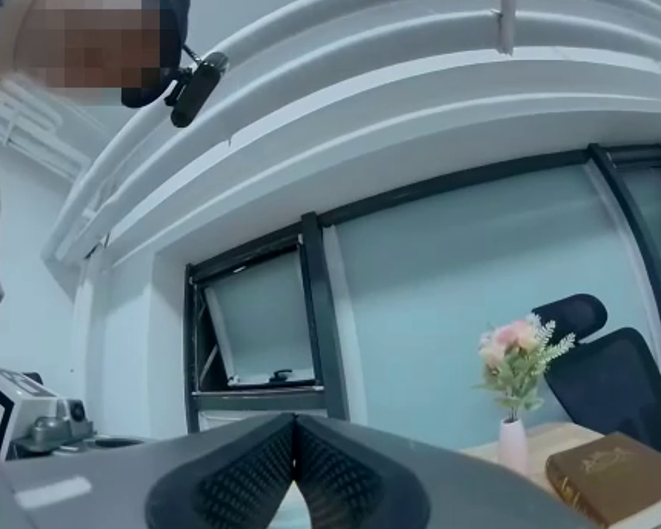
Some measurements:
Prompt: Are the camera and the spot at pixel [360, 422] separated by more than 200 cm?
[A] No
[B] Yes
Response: A

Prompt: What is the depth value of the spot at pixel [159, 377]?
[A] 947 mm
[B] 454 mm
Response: A

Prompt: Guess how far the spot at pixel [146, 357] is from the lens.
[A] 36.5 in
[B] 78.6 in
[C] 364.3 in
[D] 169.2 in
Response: A

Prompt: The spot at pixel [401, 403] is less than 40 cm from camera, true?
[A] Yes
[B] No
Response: B

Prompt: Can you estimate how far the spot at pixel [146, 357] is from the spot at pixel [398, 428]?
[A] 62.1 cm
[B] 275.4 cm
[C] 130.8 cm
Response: C

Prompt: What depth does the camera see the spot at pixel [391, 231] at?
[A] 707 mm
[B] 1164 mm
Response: B

